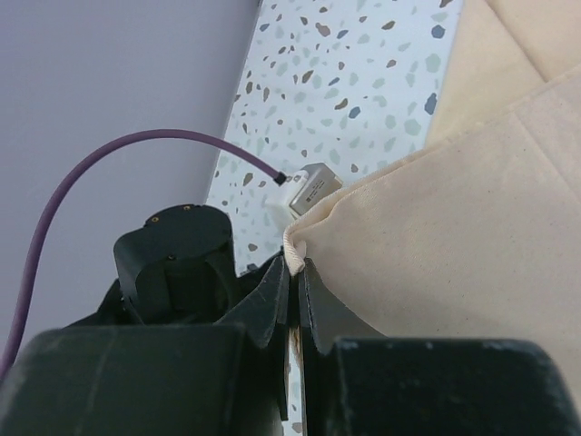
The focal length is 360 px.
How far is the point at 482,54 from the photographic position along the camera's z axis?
0.32 metres

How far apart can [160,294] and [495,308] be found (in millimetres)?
201

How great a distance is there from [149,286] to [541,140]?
264 millimetres

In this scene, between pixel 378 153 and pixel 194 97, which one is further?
pixel 194 97

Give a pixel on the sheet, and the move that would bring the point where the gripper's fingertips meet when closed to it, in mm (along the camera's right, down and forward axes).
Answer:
[295,250], offset (0, -7, -5)

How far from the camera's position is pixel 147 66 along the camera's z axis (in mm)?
496

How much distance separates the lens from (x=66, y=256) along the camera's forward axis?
0.51 m

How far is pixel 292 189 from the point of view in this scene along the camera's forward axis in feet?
0.86

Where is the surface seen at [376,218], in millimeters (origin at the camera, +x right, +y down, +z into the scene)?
(39, -3, 179)

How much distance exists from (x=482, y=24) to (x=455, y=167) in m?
0.19

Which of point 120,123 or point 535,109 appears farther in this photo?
point 120,123

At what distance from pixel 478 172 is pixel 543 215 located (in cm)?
5.0

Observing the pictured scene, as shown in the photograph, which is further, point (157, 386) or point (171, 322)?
point (171, 322)

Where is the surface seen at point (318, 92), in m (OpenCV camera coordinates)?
(0.026, -0.166, 0.449)

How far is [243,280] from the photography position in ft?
0.89

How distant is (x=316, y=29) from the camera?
45.7cm

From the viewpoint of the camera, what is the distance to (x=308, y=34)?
1.528ft

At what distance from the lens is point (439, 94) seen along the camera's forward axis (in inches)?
13.72

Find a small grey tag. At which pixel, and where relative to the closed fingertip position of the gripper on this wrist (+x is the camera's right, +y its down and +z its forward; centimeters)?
(315, 187), offset (1.4, -4.5, 11.5)
